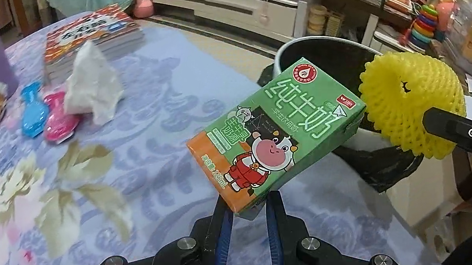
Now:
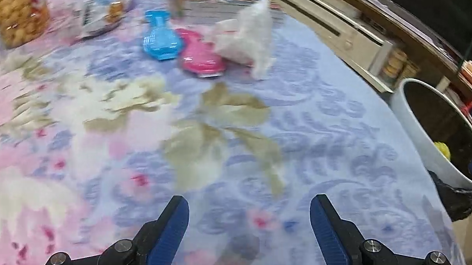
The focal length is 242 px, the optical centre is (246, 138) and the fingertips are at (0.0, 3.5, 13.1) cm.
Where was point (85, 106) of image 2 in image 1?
out of view
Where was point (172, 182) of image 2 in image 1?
[47, 252]
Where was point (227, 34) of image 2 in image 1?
[68, 91]
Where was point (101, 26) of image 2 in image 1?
out of view
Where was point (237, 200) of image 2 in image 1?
[91, 255]
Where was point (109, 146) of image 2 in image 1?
[7, 234]
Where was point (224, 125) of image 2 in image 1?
[76, 185]
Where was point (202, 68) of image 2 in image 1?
[57, 135]
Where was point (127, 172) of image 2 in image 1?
[21, 252]
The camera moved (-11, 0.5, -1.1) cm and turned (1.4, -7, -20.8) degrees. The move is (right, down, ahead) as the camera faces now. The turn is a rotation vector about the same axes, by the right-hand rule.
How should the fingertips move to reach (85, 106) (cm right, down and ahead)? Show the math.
Same point in image 1: out of view, so can't triangulate
Depth by eye ≈ 16.7 cm
Right of the camera ≈ -13.4 cm
Down from the camera ≈ -2.6 cm
From the fingertips = (right, down, depth) - fingertips = (-13.4, -2.6, 16.7) - (0.0, 3.5, 13.1) = (-13.4, -6.1, 3.6) cm
Between the fingers? no
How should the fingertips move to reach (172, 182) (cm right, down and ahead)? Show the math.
Same point in image 1: (47, 252)
Lens distortion: too large to triangulate
Depth by eye ≈ 14.9 cm
Right of the camera ≈ -4.8 cm
Down from the camera ≈ 2.9 cm
From the fingertips = (right, down, depth) - fingertips = (-4.8, 2.9, 14.9) - (0.0, 3.5, 13.1) = (-4.8, -0.6, 1.8) cm
Between the fingers? no
